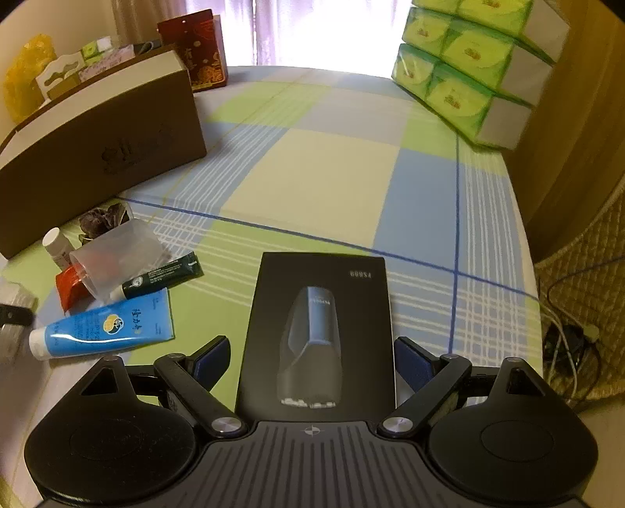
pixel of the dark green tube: x=160, y=276
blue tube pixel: x=106, y=328
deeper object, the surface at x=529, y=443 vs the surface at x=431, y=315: the surface at x=431, y=315
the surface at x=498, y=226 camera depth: 0.256 m
